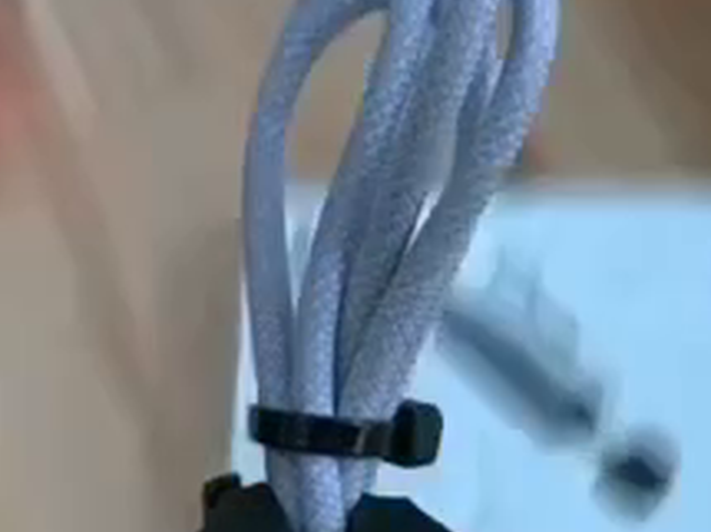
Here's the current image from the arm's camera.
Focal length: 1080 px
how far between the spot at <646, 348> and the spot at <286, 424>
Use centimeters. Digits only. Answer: 13.8
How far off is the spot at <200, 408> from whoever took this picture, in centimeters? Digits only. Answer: 23.3
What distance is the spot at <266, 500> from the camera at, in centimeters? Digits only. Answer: 9.9
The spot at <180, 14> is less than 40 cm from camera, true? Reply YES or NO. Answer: YES
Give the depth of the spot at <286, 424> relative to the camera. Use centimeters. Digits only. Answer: 10.0
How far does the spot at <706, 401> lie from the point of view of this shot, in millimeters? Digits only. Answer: 217
